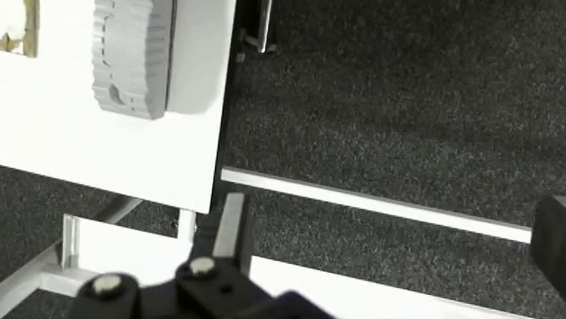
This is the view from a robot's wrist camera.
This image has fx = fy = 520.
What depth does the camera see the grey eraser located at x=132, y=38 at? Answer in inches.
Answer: About 17.0 in.
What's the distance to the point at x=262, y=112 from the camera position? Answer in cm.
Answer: The depth is 126.3 cm.
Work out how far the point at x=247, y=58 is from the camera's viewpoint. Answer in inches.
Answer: It's about 48.5 in away.
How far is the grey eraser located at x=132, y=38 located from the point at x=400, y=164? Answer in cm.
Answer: Just about 91.2 cm.
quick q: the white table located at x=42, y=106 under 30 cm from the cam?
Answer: nope
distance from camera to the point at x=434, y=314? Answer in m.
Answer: Roughly 0.591 m from the viewpoint.
